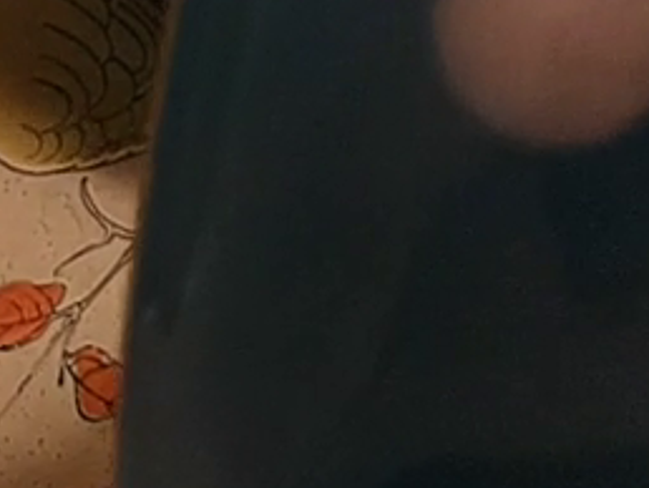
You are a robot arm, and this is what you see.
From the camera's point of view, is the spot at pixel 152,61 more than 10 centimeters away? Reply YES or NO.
YES

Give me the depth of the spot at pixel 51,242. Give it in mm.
That's 145 millimeters.

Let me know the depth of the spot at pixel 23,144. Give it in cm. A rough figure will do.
Roughly 12 centimeters.

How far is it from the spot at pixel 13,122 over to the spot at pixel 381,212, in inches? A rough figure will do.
About 3 inches, straight-line.

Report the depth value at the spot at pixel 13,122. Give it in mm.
The spot at pixel 13,122 sits about 120 millimeters away.

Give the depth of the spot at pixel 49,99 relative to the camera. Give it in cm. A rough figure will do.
12 centimeters or so.

